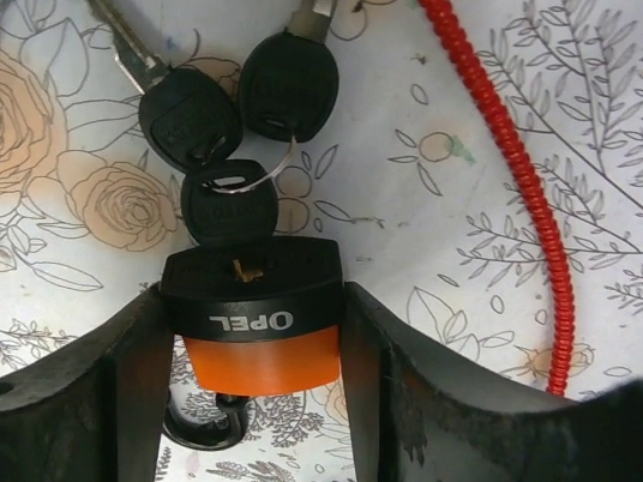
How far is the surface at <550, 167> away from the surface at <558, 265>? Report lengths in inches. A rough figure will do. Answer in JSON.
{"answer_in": 1}
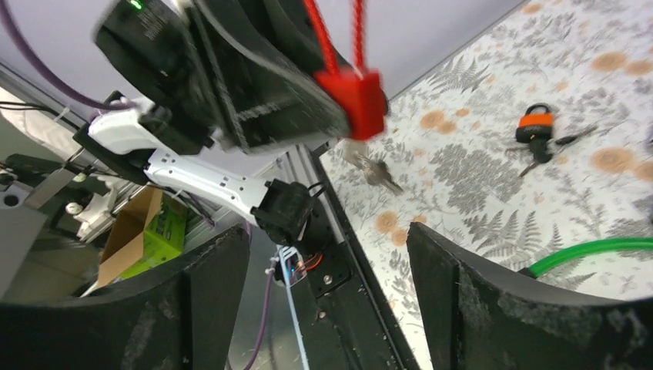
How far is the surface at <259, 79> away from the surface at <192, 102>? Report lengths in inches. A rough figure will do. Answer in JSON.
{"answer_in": 5}
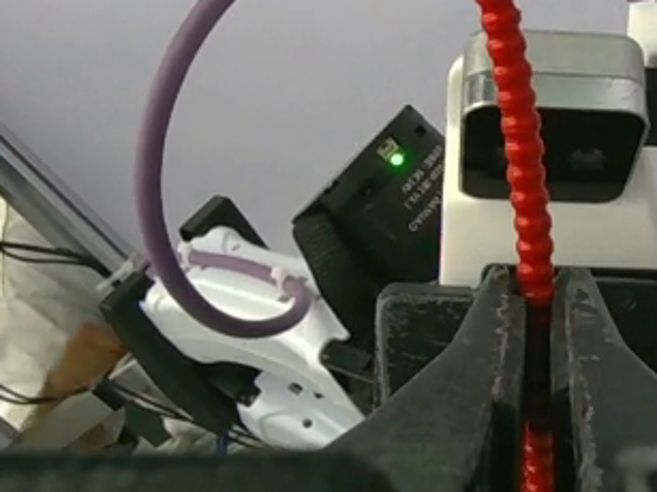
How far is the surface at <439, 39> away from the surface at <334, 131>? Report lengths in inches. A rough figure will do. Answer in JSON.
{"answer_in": 5}
